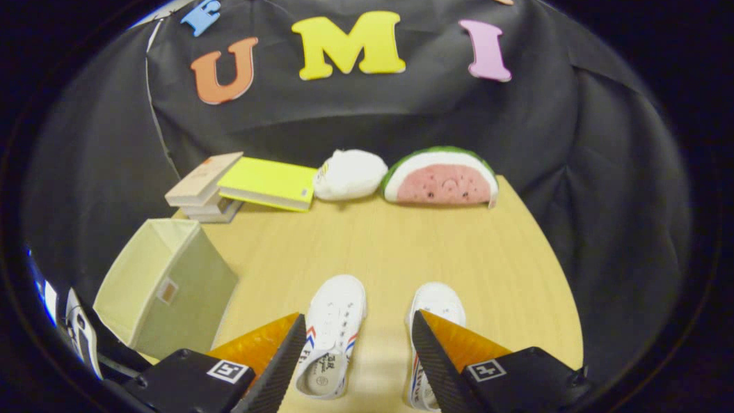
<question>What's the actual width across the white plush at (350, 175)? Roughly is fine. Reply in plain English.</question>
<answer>Around 18 centimeters across.</answer>
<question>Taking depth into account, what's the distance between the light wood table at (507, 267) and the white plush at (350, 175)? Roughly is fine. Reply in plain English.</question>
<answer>Roughly 41 centimeters.</answer>
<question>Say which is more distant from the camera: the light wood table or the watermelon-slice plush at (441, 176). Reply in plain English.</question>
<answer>The watermelon-slice plush is the farther one.</answer>
